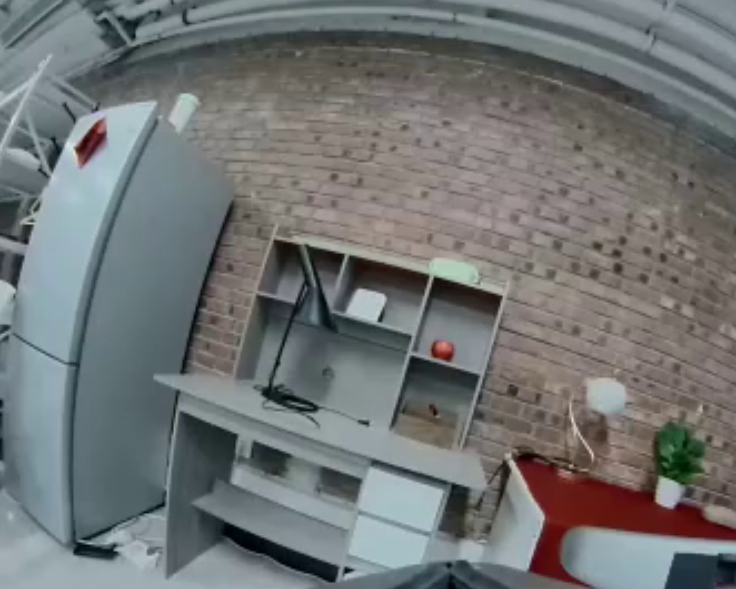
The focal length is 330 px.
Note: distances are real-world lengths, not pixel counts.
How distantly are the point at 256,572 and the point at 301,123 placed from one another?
6.410 ft

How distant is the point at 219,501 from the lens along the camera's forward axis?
1063 mm

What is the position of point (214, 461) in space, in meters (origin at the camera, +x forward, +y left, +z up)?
(1.126, 0.596, -0.576)

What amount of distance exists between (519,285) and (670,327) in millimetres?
650

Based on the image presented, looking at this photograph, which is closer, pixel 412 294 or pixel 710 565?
pixel 710 565

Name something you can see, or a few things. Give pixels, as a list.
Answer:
- refrigerator [103,350]

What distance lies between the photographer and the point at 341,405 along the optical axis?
1237 mm

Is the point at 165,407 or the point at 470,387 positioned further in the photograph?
the point at 165,407

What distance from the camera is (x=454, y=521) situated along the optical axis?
1.021m

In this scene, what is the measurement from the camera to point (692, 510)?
26.70 inches

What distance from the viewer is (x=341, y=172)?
1.512m

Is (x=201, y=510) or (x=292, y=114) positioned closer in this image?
(x=201, y=510)

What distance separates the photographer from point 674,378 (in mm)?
940

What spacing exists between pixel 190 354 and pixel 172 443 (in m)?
0.634

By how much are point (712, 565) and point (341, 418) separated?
1070 millimetres

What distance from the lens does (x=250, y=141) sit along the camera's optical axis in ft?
5.578

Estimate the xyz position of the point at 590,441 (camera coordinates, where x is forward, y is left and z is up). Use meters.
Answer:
(0.973, -0.816, -0.510)

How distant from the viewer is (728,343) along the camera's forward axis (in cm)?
90.5
